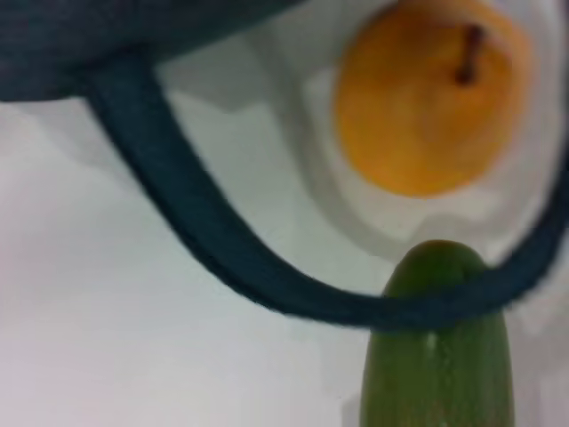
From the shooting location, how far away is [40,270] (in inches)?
9.51

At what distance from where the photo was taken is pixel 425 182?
215mm

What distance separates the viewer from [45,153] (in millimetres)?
237

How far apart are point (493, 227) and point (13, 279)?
0.211 m

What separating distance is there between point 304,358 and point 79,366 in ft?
0.330

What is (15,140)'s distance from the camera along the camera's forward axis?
0.238 metres

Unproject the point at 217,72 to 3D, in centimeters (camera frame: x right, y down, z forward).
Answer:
(-2.9, -5.8, 21.8)

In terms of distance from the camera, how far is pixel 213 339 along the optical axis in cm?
24.2

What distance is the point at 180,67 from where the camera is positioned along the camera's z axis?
0.218 meters

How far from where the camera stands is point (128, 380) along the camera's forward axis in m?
0.244

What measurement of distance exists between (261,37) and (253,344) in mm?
132

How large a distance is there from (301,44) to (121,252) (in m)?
0.119

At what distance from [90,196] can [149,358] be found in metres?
0.077

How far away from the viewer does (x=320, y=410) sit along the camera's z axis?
9.60 inches

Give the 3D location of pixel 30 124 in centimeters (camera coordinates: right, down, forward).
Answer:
(-11.2, -3.9, 23.5)

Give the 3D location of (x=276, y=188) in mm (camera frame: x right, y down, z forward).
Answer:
(-6, -11, 223)

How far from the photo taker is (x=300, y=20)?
21.5 cm
